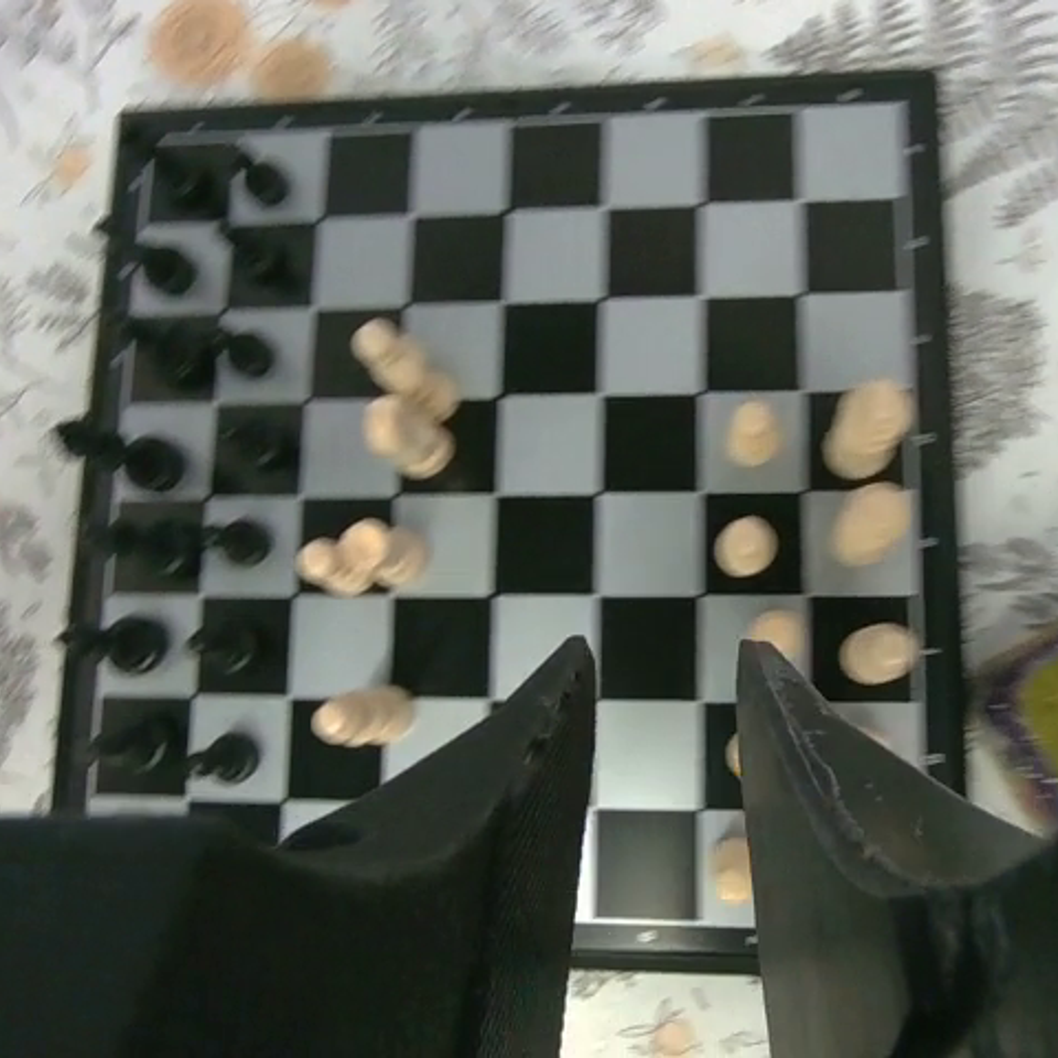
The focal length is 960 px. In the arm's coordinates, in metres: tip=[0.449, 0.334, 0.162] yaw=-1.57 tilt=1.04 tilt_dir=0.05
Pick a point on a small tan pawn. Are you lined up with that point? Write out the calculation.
Small tan pawn: at (880, 649)
Where the gripper would land if lowered vertically: (716, 678)
Offset right in the picture ~ 0.049 m
Offset up in the picture ~ 0.007 m
Picture right, in the arm's axes = (cos(yaw), sin(yaw)) = (cos(-1.57), sin(-1.57)) = (0.001, -1.000)
Picture up, in the arm's axes = (-sin(yaw), cos(yaw)) = (1.000, 0.001)
Move = offset right * picture right + offset up * picture up = 0.049 * (0.001, -1.000) + 0.007 * (1.000, 0.001) = (0.007, -0.049) m
Target = tip + move = (0.449, 0.334) + (0.007, -0.049) = (0.456, 0.285) m
Distance to move = sqrt(0.007**2 + (-0.049)**2) = 0.049 m
Lined up (within 0.02 m)? 0.049 >= 0.02, so no
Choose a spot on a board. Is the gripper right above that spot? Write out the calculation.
Board: at (646, 252)
Where the gripper would land if lowered vertically: (716, 678)
Offset right in the picture ~ -0.019 m
Offset up in the picture ~ 0.135 m
Picture right, in the arm's axes = (cos(yaw), sin(yaw)) = (cos(-1.57), sin(-1.57)) = (0.001, -1.000)
Picture up, in the arm's axes = (-sin(yaw), cos(yaw)) = (1.000, 0.001)
Move = offset right * picture right + offset up * picture up = -0.019 * (0.001, -1.000) + 0.135 * (1.000, 0.001) = (0.135, 0.019) m
Target = tip + move = (0.449, 0.334) + (0.135, 0.019) = (0.584, 0.353) m
Distance to move = sqrt(0.135**2 + 0.019**2) = 0.136 m
Lined up (within 0.02 m)? 0.136 >= 0.02, so no
